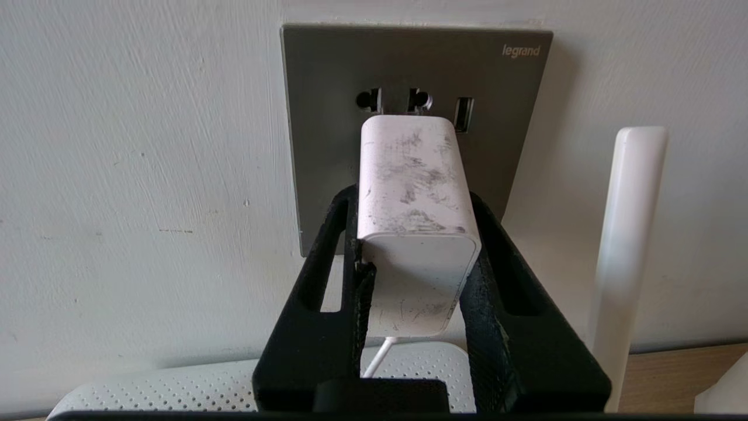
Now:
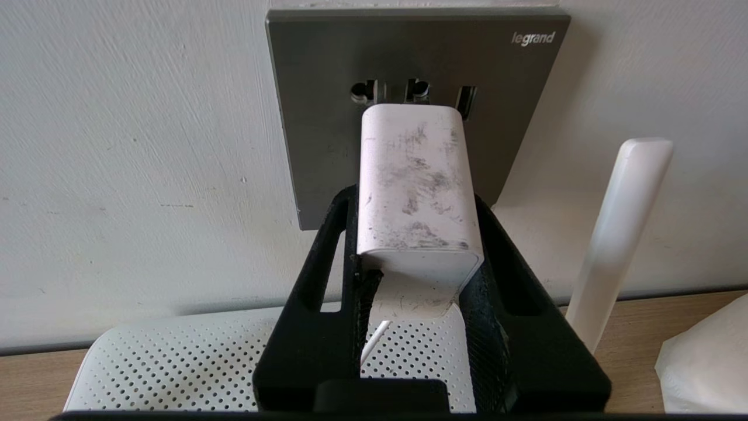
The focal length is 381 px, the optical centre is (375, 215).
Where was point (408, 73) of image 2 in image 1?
[409, 83]
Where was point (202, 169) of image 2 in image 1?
[206, 189]
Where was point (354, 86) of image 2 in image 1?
[359, 95]
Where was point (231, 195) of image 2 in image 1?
[232, 219]
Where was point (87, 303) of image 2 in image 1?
[62, 354]
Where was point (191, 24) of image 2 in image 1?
[211, 39]
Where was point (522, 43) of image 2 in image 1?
[512, 55]
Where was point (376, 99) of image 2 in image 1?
[380, 109]
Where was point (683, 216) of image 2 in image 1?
[686, 250]
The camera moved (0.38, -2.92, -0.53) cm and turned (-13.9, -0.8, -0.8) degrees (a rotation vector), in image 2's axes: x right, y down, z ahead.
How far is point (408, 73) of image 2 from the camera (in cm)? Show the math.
In image 1: (409, 83)
Lens distortion: small
Corrected for the turn = (409, 83) rotated by (13.9, 0.8, 0.8) degrees = (422, -32)
Shift in y = -32 − 73 = -105 px
Pixels from centre = -32 − 215 = -247 px
Depth = (focal length × move down − pixels from centre × move ahead) ÷ shift = (381 × (-2.92) − (-247) × (-0.53)) ÷ (-105) = (-1112.52 − 130.91) ÷ (-105) = -1243.43 ÷ (-105) = 11.8 cm
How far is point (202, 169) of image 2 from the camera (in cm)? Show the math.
In image 1: (206, 189)
Lens distortion: small
Corrected for the turn = (206, 189) rotated by (13.9, 0.8, 0.8) degrees = (205, 91)
Shift in y = 91 − 169 = -78 px
Pixels from centre = 91 − 215 = -124 px
Depth = (focal length × move down − pixels from centre × move ahead) ÷ shift = (381 × (-2.92) − (-124) × (-0.53)) ÷ (-78) = (-1112.52 − 65.72) ÷ (-78) = -1178.24 ÷ (-78) = 15.1 cm
